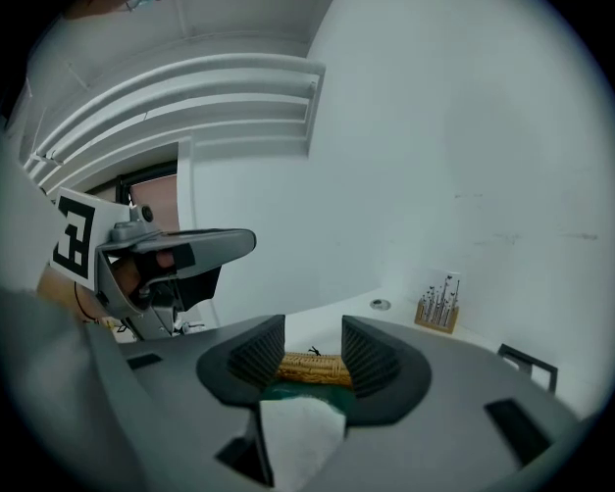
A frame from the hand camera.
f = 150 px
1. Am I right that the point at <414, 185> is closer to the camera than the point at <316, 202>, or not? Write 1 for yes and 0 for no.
1
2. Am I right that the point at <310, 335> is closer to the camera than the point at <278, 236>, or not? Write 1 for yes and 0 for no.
1
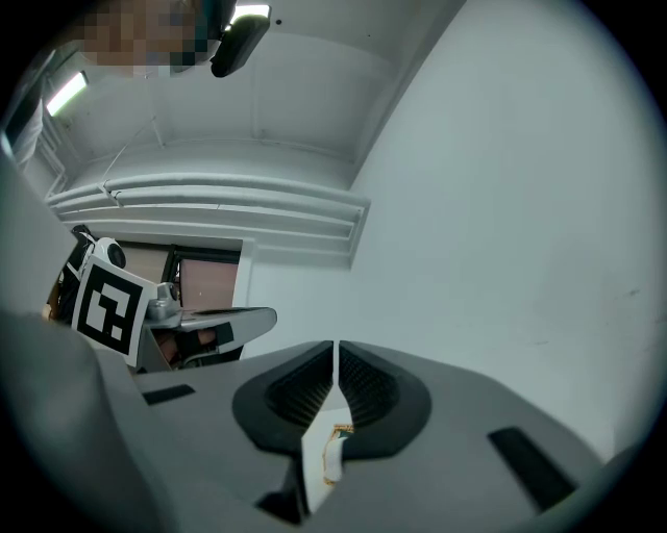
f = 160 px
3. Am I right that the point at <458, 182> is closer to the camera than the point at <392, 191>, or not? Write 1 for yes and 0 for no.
1
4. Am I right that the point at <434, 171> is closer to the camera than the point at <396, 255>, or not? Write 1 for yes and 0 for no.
1
